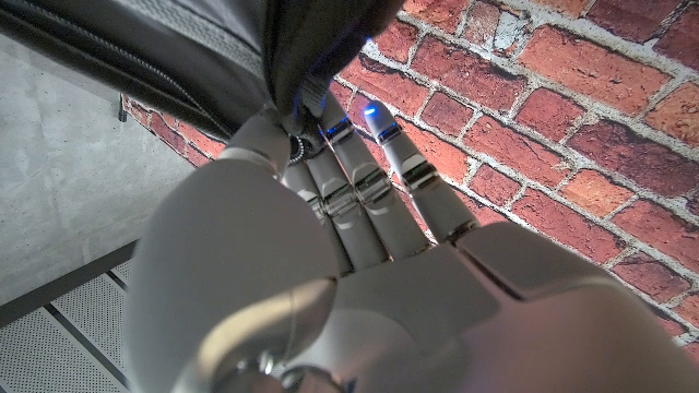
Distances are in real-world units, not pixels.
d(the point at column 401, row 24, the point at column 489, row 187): 33.3 centimetres.
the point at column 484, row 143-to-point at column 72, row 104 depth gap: 27.7 centimetres.
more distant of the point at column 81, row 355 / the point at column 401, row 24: The point at column 81, row 355.
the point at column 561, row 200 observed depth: 45.0 centimetres.
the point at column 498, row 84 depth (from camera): 42.1 centimetres.
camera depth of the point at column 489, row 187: 48.7 centimetres.
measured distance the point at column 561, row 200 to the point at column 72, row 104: 129.1 centimetres.
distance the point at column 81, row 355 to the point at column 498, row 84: 150.0 centimetres.
